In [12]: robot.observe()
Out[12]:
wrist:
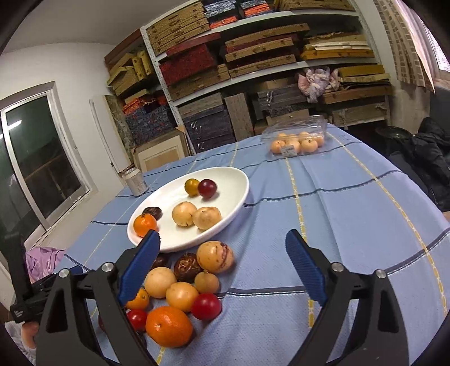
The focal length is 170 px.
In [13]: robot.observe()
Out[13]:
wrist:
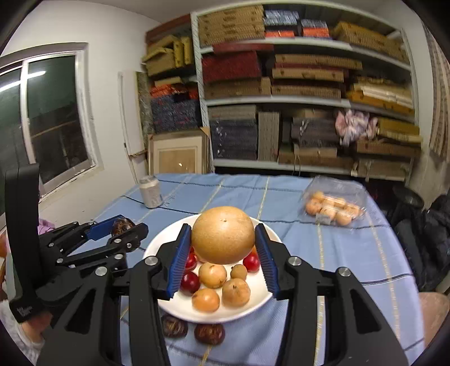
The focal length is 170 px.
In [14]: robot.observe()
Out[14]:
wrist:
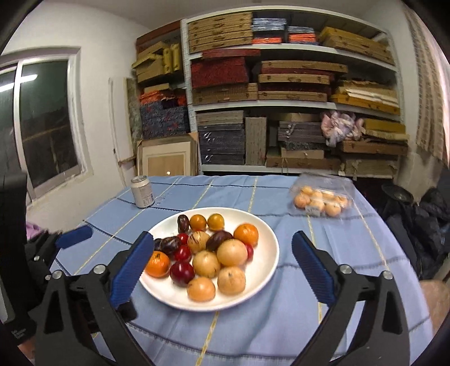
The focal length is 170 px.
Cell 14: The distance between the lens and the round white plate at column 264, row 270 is two hundred forty-seven millimetres.
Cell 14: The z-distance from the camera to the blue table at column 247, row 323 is one hundred eighty-two millimetres.
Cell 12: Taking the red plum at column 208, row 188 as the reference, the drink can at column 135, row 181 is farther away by one hundred eighty-eight millimetres.
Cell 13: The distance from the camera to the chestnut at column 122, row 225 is one hundred seventy-nine millimetres.
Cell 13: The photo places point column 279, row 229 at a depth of three hundred eighty-one millimetres.
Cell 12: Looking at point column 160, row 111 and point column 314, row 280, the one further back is point column 160, row 111.
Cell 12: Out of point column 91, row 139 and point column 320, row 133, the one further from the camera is point column 91, row 139.
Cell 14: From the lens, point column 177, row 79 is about one thousand four hundred ninety-four millimetres away.
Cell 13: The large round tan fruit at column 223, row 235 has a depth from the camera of one hundred eight millimetres.
